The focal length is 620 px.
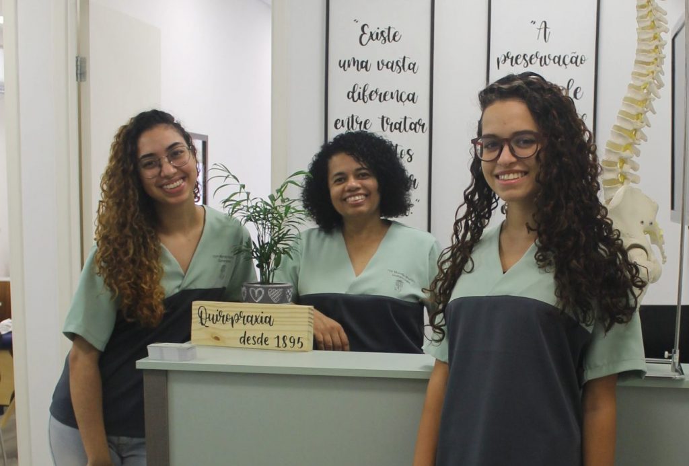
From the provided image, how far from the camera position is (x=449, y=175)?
2402mm

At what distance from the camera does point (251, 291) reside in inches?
51.6

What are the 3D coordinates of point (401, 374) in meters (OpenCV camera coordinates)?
(0.10, 0.24, 1.05)

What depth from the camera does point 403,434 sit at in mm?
1066

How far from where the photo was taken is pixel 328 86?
243cm

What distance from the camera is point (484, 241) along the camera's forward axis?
1075 millimetres

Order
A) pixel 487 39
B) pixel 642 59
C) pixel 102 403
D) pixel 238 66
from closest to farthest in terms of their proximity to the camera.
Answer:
1. pixel 642 59
2. pixel 102 403
3. pixel 487 39
4. pixel 238 66

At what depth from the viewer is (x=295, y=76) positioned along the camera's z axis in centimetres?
241

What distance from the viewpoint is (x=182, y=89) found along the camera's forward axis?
11.1 feet

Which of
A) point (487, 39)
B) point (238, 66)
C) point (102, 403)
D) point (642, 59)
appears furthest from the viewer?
point (238, 66)

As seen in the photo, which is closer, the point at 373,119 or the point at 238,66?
the point at 373,119

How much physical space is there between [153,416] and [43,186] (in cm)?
161

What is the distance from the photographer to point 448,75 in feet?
7.81

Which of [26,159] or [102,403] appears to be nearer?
[102,403]

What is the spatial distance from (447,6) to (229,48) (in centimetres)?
204

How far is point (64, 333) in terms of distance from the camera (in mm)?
1348

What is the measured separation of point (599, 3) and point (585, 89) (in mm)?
311

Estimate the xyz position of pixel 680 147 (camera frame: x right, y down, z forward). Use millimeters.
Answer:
(599, -152, 1099)

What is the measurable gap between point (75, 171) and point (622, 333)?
2103 mm

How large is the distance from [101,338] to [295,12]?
5.03 feet

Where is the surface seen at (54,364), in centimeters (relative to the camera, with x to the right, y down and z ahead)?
(-115, 52, 245)

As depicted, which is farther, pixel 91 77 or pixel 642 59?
pixel 91 77

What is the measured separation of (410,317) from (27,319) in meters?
1.68
